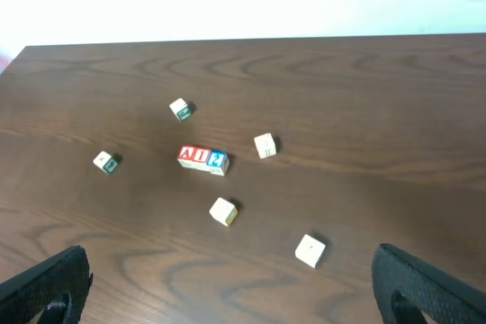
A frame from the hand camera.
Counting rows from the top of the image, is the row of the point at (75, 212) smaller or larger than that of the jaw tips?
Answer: smaller
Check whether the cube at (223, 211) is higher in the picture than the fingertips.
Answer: yes
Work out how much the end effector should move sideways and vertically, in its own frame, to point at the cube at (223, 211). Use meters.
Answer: left by 0.006, down by 0.195
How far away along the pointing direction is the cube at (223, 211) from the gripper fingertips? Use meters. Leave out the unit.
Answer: 0.317
